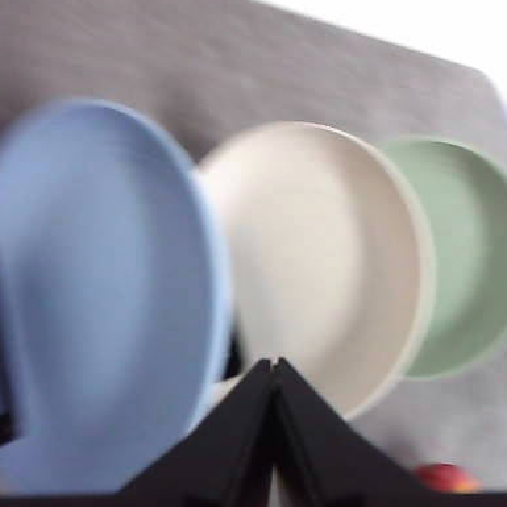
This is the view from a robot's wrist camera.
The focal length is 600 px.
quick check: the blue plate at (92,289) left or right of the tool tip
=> Aligning the TCP with the blue plate at (92,289) requires a shift to the left.
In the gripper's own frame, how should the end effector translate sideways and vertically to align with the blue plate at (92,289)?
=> The alignment correction needed for the blue plate at (92,289) in the gripper frame is 9.6 cm to the left and 5.5 cm down.
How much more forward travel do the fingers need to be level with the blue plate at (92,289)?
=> Along the gripper's pointing direction, the blue plate at (92,289) lies ahead of the fingertips by 18.5 cm.
